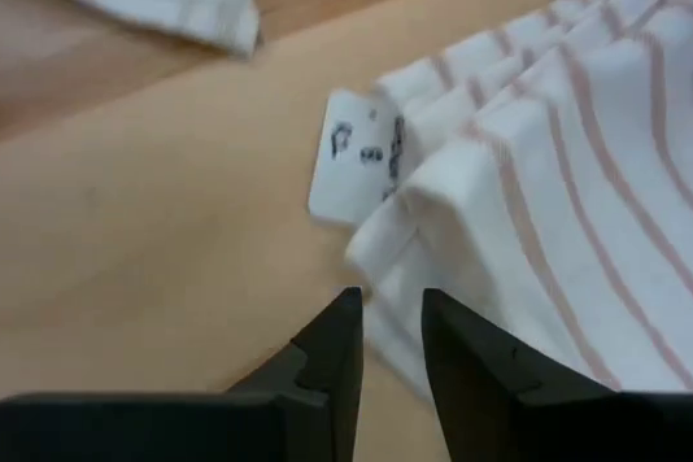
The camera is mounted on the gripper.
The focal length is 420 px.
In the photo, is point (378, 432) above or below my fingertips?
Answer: Below.
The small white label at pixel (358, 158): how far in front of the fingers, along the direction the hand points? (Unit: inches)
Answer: Roughly 2.0 inches.
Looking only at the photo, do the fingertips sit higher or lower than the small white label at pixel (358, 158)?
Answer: Lower.
